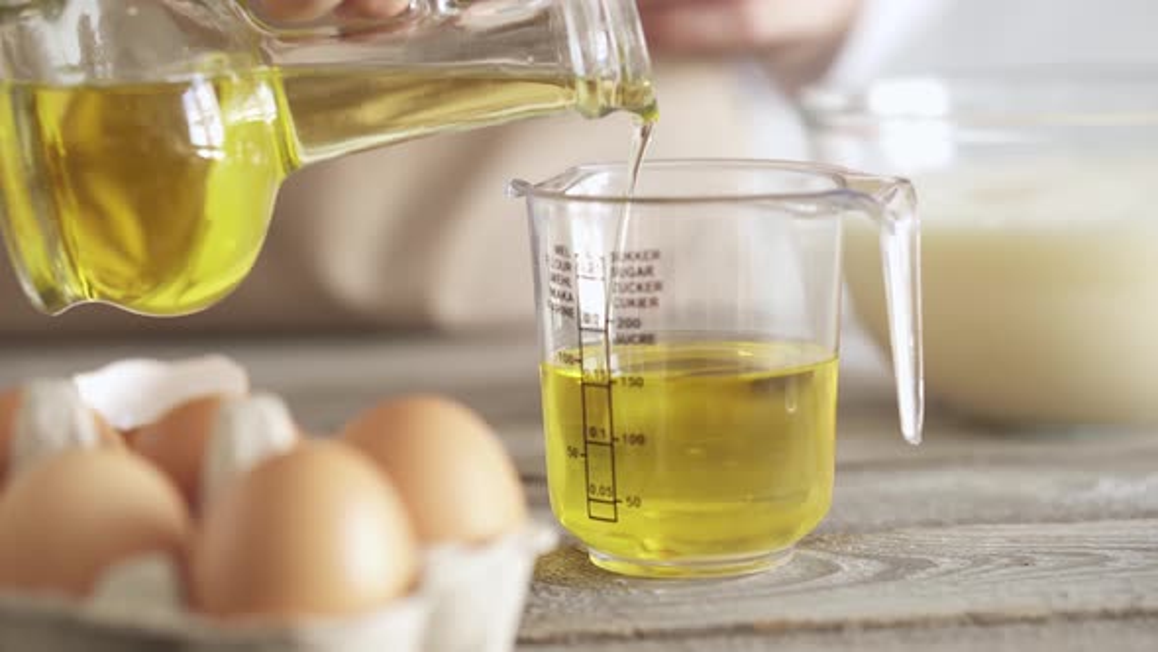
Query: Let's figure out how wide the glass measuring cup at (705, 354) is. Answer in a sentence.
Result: Width-wise, the glass measuring cup at (705, 354) comes in at 9.4 cm.
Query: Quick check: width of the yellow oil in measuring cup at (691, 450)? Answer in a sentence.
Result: The yellow oil in measuring cup at (691, 450) has a width of 6.7 cm.
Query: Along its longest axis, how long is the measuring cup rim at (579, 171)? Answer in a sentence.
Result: Lengthwise, the measuring cup rim at (579, 171) comes in at around 9.0 cm.
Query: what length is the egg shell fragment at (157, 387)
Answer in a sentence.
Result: Judging from the image, the egg shell fragment at (157, 387) is about 4.0 cm long.
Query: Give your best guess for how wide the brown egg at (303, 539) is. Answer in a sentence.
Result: The brown egg at (303, 539) has a width of 4.1 cm.
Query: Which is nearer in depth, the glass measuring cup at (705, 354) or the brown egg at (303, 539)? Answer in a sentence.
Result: Between the glass measuring cup at (705, 354) and the brown egg at (303, 539), the one closer to the camera is the brown egg.
